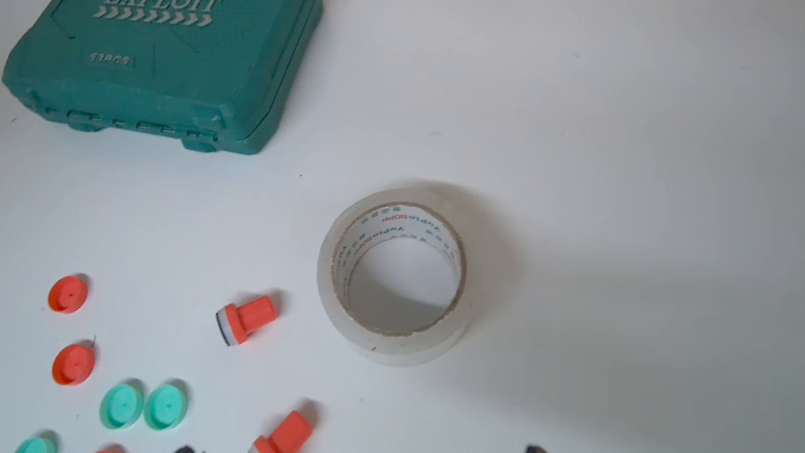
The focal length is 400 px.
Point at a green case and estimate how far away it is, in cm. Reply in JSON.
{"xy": [165, 44], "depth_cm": 33.3}
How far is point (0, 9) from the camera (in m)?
0.484
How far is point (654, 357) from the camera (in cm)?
24.2
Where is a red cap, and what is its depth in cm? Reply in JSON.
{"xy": [69, 291], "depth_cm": 31.6}
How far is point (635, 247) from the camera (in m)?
0.269
